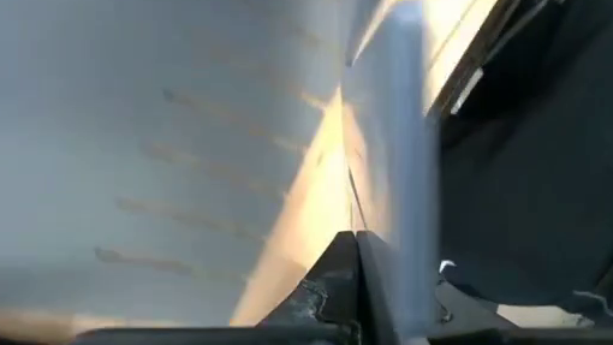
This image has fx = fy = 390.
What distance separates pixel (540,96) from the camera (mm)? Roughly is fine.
450 millimeters
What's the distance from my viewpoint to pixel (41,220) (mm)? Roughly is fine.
200 millimeters
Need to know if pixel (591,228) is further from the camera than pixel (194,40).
yes
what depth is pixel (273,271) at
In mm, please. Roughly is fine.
274 millimeters
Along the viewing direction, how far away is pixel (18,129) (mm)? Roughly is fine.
186 millimeters
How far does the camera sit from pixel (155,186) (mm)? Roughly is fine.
221 millimeters
